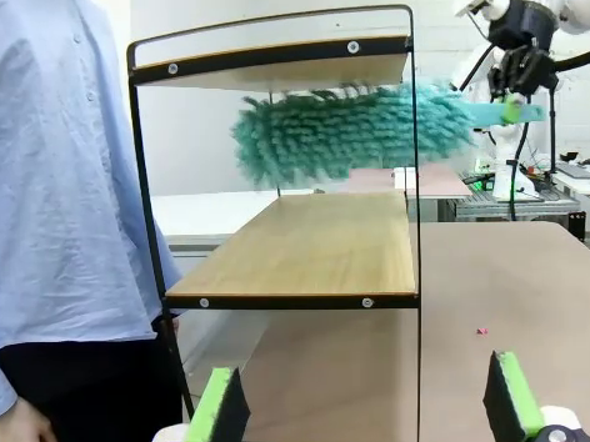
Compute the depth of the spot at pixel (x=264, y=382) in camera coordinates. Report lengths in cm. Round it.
I'd say 50cm.
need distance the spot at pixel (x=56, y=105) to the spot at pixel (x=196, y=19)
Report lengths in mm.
Roughly 2274mm in a straight line.
